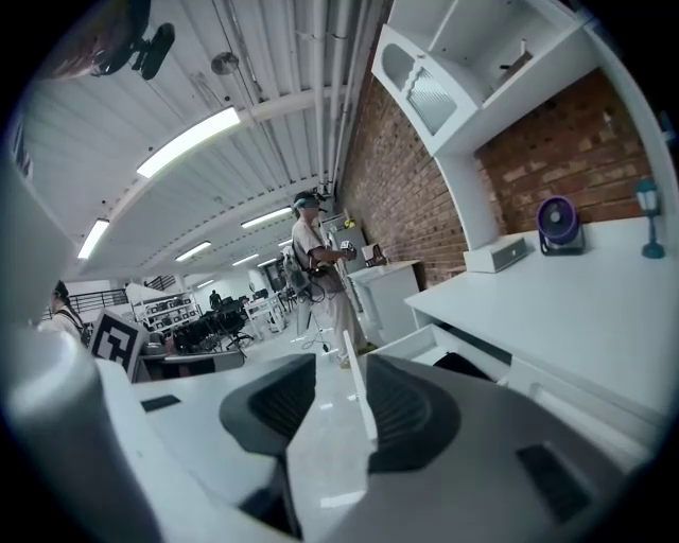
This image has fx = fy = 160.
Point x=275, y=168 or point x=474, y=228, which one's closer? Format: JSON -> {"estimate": "point x=474, y=228"}
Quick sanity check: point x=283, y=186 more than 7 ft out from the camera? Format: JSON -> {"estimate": true}
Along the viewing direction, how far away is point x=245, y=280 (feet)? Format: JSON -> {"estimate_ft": 13.4}
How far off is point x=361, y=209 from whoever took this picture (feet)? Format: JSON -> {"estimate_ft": 8.5}
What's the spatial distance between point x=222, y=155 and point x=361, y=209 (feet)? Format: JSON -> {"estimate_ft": 7.5}
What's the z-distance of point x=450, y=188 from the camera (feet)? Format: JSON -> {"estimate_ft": 1.8}
